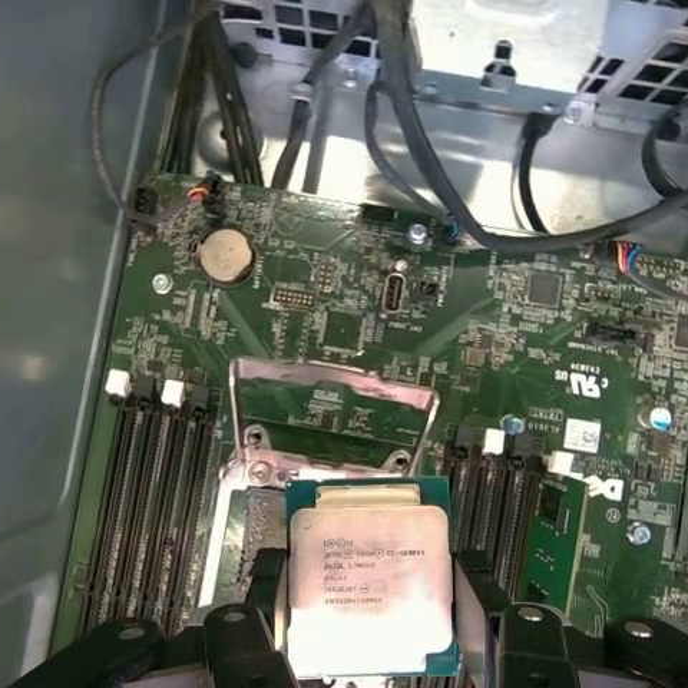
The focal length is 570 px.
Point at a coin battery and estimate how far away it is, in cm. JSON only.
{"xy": [227, 254], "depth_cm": 21.5}
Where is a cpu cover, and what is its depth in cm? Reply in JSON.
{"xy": [333, 417], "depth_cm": 21.6}
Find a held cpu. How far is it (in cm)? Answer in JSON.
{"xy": [369, 595], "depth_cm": 14.9}
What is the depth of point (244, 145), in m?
0.234
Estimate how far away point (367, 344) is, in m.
0.218
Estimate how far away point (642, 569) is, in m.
0.211
